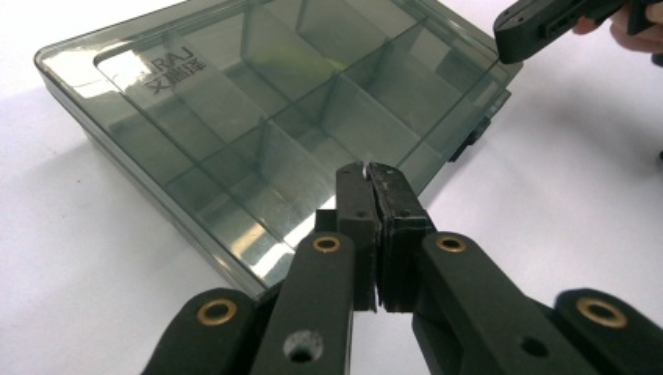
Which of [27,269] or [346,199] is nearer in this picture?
[346,199]

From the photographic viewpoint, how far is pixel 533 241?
199 millimetres

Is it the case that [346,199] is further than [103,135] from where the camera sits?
No

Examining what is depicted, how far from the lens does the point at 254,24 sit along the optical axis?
183mm

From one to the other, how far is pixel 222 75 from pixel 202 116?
0.86 inches

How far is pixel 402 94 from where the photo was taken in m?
0.203

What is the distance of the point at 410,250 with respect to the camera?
0.257 feet

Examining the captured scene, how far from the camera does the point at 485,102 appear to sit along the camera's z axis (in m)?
0.182

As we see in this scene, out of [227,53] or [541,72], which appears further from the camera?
[541,72]

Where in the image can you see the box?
(258, 102)

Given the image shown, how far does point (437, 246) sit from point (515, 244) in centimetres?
14.9

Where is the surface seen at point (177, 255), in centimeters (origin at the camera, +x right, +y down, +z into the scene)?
(-6.5, 2.9, 14.3)

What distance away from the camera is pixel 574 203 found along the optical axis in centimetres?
22.6

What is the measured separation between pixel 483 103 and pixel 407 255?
0.446 ft

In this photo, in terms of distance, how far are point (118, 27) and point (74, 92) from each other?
39 millimetres

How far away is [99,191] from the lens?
0.147 meters

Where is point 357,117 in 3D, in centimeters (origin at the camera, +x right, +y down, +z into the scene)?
(1.4, -3.5, 17.3)

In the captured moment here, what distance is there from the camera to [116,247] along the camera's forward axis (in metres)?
0.139
